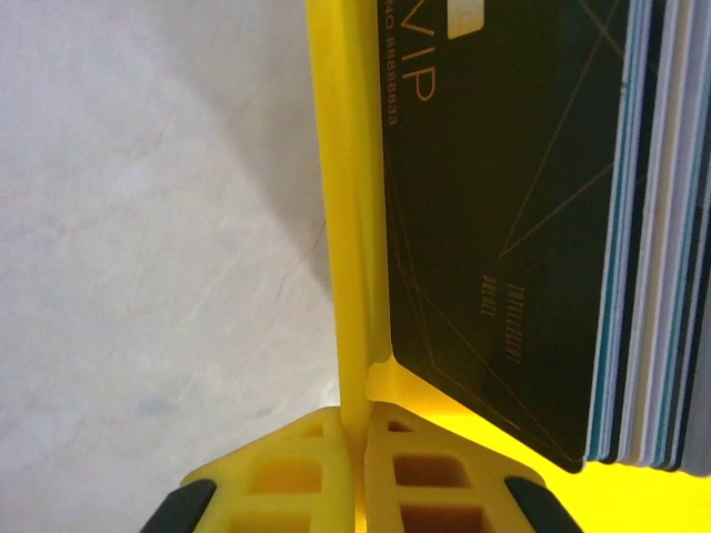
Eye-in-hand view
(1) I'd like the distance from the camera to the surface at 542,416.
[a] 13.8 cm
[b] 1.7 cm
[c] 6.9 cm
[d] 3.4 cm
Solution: [c]
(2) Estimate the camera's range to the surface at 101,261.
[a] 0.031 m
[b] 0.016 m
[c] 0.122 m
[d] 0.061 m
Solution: [c]
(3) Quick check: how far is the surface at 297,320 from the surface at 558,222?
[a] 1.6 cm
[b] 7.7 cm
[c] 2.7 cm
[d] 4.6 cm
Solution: [b]
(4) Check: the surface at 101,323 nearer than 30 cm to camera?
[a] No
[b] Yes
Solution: [b]
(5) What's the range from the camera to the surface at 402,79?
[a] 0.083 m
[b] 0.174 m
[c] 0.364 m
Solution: [a]
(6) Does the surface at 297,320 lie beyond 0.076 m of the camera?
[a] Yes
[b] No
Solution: [a]
